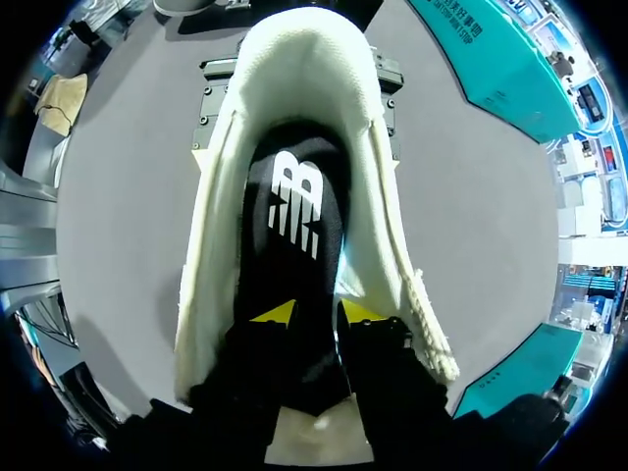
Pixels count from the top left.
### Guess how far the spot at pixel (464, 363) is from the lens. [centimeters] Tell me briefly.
The z-distance from the camera to the spot at pixel (464, 363) is 17.4cm.

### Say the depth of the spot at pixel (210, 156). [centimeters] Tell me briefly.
The range from the camera to the spot at pixel (210, 156) is 6.2cm.

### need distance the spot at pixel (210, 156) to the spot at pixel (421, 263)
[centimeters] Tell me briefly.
The straight-line distance between the spot at pixel (210, 156) and the spot at pixel (421, 263) is 17.9cm.

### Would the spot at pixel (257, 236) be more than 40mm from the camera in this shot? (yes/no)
yes

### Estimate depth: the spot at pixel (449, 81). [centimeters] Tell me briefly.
The distance from the camera to the spot at pixel (449, 81) is 19.1cm.

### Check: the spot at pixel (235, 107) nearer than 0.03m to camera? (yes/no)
no

